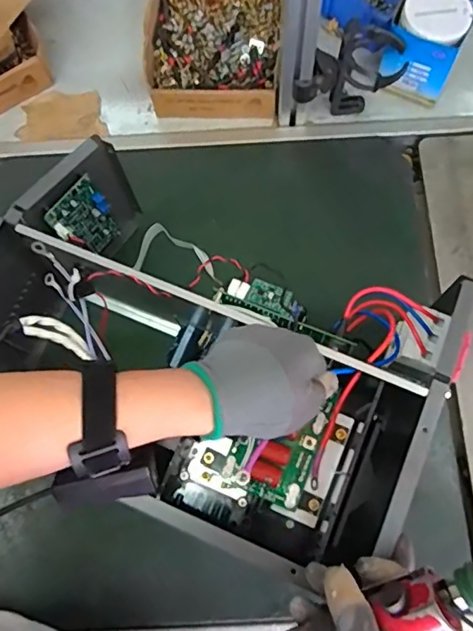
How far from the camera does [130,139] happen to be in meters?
0.76

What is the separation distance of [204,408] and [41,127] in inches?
24.20

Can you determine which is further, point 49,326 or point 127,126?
point 127,126

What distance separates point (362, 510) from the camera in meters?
0.45

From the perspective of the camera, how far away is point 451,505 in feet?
1.99

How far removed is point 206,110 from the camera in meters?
0.76

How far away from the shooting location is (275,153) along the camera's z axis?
2.441ft

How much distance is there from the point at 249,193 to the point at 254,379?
420 mm

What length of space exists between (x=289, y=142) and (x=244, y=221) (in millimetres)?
141

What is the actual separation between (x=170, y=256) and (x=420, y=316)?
0.965 ft

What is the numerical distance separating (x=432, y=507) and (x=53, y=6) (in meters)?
0.91

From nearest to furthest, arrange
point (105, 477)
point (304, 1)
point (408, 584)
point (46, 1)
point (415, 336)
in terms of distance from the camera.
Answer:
point (408, 584)
point (105, 477)
point (415, 336)
point (304, 1)
point (46, 1)

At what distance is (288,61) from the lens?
65.6 centimetres

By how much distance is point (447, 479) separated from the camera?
2.034 ft

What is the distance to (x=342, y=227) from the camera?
0.71 m

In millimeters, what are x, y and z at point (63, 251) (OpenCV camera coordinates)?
(-158, -59, 484)

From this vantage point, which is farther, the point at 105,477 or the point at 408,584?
the point at 105,477

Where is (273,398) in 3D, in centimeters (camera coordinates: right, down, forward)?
(2.6, 5.7, 35.9)

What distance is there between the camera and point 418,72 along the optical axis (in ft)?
2.31

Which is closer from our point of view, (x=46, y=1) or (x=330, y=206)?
(x=330, y=206)

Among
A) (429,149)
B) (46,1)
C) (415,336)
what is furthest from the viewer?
(46,1)

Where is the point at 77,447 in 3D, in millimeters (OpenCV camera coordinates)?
(-98, 81, 325)
